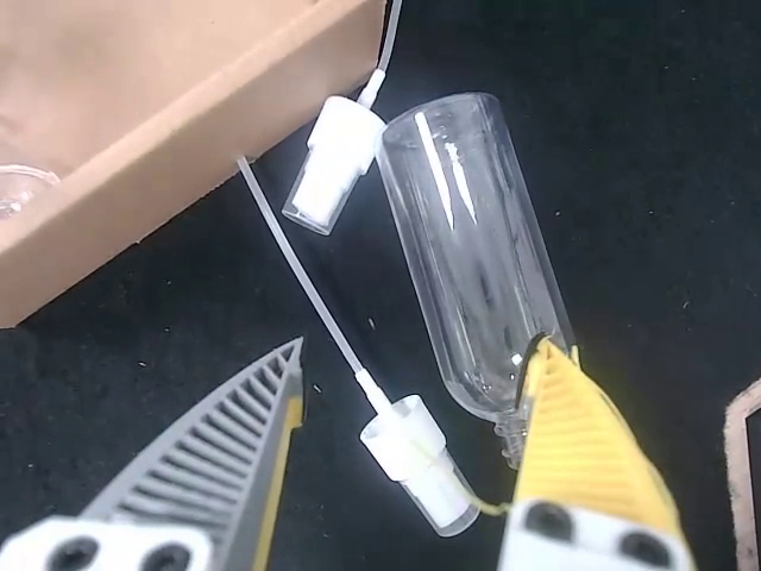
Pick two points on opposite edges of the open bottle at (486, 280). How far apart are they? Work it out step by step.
Physical size ≈ 4.2 cm
Edges: (419, 301), (549, 261)
Apparent size = √((549 − 419)² + (301 − 261)²) = 136 px
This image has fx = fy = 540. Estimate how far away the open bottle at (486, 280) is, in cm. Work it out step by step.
Depth = focal length × physical size / apparent size = 540 × 4.2 / 136 = 16.7 cm
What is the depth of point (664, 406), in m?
0.19
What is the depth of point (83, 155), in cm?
20.5
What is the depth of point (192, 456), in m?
0.09
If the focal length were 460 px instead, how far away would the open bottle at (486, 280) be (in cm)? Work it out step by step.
Depth = focal length × physical size / apparent size = 460 × 4.2 / 136 = 14.2 cm
